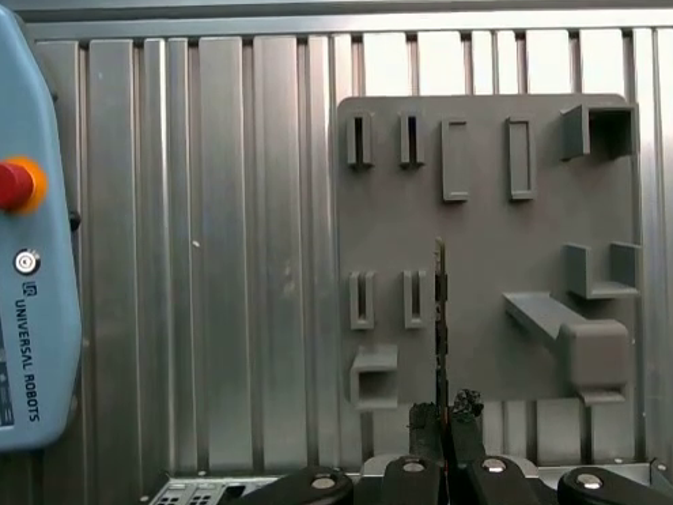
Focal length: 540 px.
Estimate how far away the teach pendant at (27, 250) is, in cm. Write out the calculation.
Actual span ≈ 26.4 cm
Edges: (27, 42), (27, 449)
Span in pixels = 449 − 42 = 407 px
Depth = focal length × actual span / span in pixels = 540 × 26.4 / 407 = 35.0 cm
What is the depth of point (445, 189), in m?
0.370
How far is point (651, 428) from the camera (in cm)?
38.9
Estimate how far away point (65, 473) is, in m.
0.382
